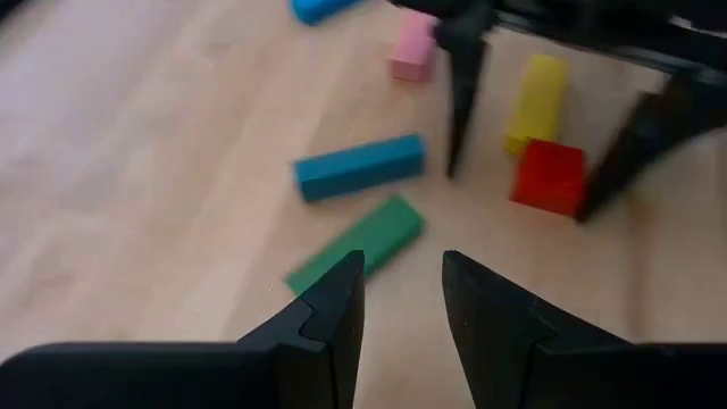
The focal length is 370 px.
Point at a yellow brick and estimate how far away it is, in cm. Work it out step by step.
Pixel: (536, 102)
Opposite edges: (516, 102), (562, 111)
Apparent size = √((562 − 516)² + (111 − 102)²) = 47 px
Real size ≈ 2.7 cm
Distance from the camera = focal length × real size / apparent size = 370 × 2.7 / 47 = 21.3 cm
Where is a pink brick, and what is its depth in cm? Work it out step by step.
Pixel: (415, 51)
Opposite edges: (395, 43), (434, 50)
Apparent size = √((434 − 395)² + (50 − 43)²) = 40 px
Real size ≈ 2.8 cm
Distance from the camera = focal length × real size / apparent size = 370 × 2.8 / 40 = 25.9 cm
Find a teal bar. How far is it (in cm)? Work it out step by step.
Pixel: (359, 167)
Opposite edges: (297, 182), (425, 152)
Apparent size = √((425 − 297)² + (182 − 152)²) = 131 px
Real size ≈ 7.1 cm
Distance from the camera = focal length × real size / apparent size = 370 × 7.1 / 131 = 20.1 cm
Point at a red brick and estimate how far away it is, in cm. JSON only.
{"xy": [549, 180], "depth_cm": 19.3}
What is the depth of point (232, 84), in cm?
26.2
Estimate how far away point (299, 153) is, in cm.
23.1
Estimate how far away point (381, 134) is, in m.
0.235
